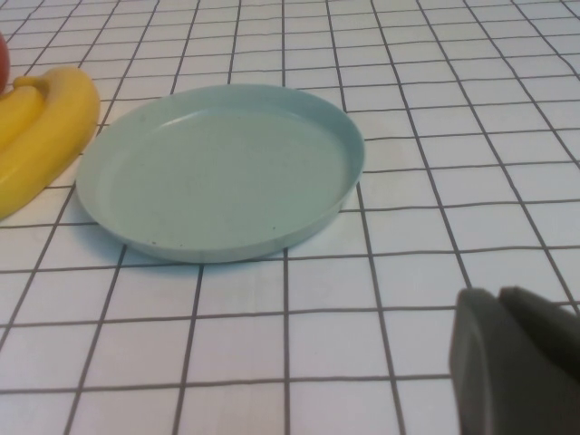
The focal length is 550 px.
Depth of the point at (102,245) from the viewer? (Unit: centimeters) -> 34.9
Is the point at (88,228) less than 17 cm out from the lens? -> no
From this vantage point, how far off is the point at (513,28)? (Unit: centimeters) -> 59.1
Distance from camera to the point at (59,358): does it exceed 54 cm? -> no
